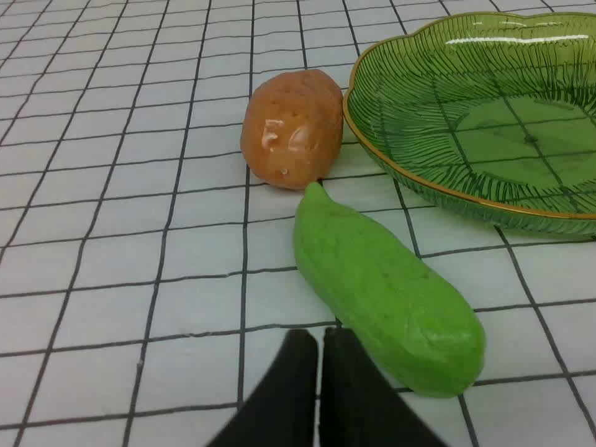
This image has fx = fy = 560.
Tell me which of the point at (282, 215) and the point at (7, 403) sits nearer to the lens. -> point at (7, 403)
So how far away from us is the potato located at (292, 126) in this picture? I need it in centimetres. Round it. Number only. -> 32
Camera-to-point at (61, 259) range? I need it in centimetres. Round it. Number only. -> 33
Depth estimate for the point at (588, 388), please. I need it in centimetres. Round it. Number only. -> 24
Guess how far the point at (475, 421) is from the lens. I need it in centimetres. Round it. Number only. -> 24
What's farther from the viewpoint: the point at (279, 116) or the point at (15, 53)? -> point at (15, 53)
